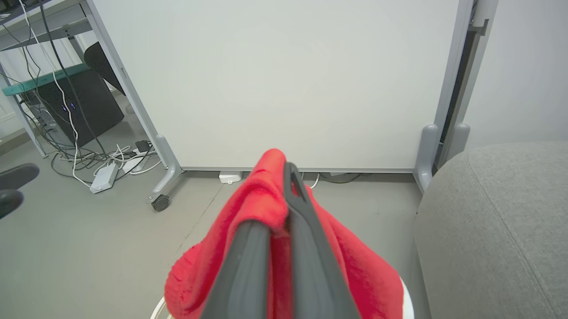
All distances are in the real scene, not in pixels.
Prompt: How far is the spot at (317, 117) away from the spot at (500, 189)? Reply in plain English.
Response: The distance from the spot at (317, 117) to the spot at (500, 189) is 47.0 centimeters.

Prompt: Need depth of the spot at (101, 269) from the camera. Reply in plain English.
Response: The spot at (101, 269) appears at a camera distance of 66.9 centimeters.

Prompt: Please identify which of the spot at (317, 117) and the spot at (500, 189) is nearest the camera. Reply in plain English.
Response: Of the spot at (317, 117) and the spot at (500, 189), nearest the camera position is the spot at (500, 189).

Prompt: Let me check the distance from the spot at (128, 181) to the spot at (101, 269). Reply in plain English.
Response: The actual distance between the spot at (128, 181) and the spot at (101, 269) is close to 50.5 centimeters.

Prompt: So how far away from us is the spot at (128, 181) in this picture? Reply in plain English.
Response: The distance from the camera to the spot at (128, 181) is 107.2 centimeters.

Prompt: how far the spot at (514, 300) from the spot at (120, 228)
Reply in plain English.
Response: The straight-line distance between the spot at (514, 300) and the spot at (120, 228) is 105.2 centimeters.

